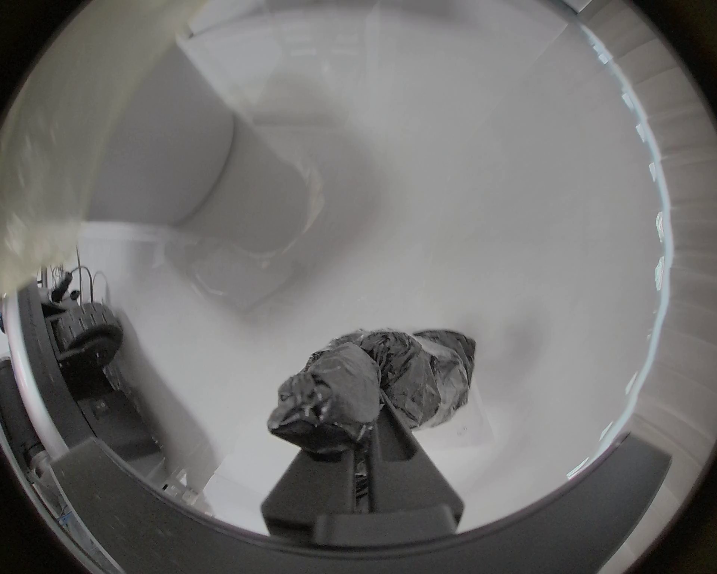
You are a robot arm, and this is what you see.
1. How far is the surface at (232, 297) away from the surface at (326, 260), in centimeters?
11.5 cm
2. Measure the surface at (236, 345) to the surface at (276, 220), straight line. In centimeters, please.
14.8 cm
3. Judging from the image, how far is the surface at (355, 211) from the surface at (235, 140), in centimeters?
17.2 cm
